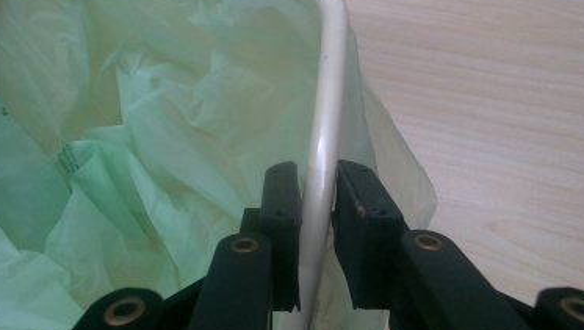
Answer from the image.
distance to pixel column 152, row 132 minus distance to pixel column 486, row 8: -11.9 cm
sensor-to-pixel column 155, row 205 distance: 15.7 cm
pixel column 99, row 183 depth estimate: 16.9 cm
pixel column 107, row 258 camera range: 14.9 cm
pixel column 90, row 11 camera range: 14.8 cm
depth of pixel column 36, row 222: 14.7 cm
